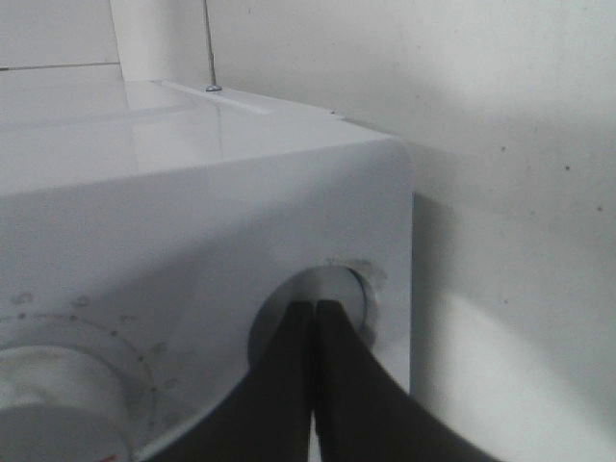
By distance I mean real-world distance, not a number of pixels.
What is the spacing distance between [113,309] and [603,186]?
0.095 metres

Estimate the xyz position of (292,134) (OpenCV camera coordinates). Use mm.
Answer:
(-4, -20, 124)

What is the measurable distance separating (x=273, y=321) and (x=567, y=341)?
0.063 meters

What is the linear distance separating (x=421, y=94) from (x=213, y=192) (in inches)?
2.71

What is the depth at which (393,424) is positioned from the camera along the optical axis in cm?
6.9

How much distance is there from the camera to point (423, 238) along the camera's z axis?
5.65 inches

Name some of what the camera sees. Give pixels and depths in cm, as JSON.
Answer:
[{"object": "dial", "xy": [58, 405], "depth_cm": 7.8}, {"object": "round button", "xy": [332, 290], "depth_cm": 11.3}]

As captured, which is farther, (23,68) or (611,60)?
(23,68)

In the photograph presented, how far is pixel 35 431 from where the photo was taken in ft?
0.252

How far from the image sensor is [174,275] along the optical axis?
0.096m

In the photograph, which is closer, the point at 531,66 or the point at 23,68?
the point at 531,66

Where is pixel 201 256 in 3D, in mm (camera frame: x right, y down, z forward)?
(-22, 9, 98)

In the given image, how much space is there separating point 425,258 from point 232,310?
0.066 meters

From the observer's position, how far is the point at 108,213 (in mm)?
89

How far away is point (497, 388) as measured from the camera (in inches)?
4.96

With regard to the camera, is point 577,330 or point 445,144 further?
point 445,144

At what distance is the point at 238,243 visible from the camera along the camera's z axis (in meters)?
0.100

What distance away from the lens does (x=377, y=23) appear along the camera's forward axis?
0.147m
